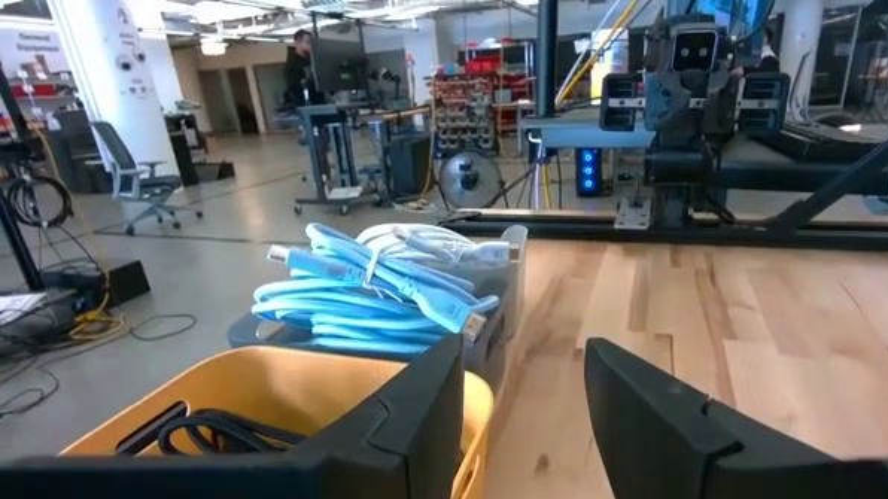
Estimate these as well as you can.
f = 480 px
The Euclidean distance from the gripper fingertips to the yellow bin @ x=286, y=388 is 27.7 centimeters.
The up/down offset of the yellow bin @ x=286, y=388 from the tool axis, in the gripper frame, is 13.5 centimeters down.
